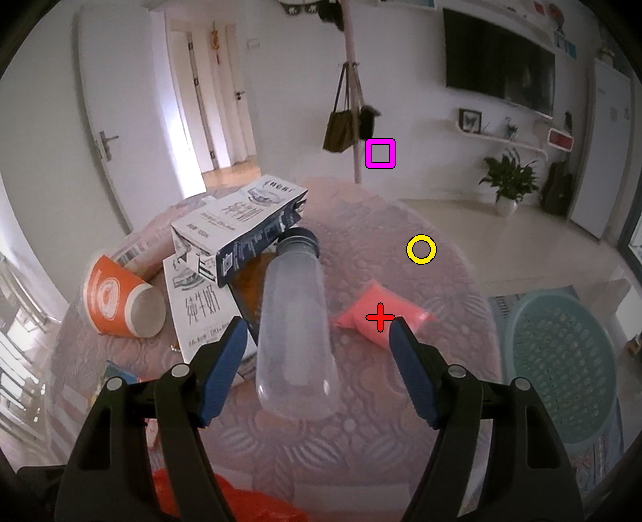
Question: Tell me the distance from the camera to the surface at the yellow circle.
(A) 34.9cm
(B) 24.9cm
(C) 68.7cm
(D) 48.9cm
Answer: B

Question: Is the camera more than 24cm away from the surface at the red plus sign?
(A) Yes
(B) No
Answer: B

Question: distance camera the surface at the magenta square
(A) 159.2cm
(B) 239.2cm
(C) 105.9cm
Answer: A

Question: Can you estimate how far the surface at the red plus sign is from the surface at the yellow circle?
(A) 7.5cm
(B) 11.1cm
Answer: B

